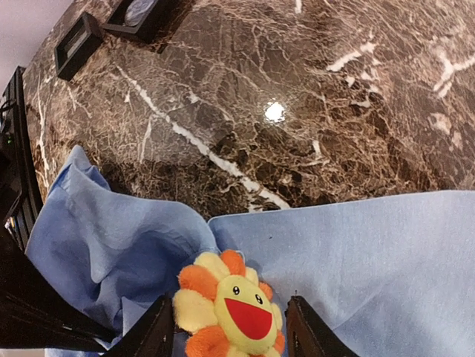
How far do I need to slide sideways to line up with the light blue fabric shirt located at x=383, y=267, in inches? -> Right by 3.3 in.
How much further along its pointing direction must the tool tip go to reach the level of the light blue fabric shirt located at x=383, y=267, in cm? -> About 2.3 cm.
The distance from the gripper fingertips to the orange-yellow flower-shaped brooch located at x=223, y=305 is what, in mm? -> About 4 mm.
